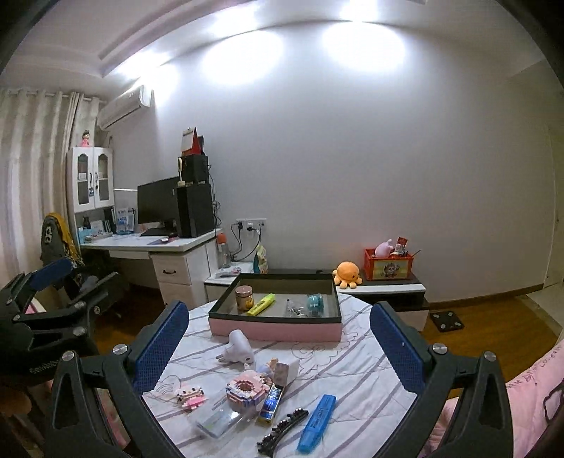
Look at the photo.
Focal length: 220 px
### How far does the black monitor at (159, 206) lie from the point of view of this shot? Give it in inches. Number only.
63

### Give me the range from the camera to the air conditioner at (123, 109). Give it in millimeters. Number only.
1541

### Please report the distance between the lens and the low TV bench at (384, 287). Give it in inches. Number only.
47

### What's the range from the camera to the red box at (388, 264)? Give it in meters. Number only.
1.28

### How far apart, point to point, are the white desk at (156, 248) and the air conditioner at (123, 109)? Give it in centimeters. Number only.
169

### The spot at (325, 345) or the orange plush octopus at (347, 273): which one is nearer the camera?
spot at (325, 345)

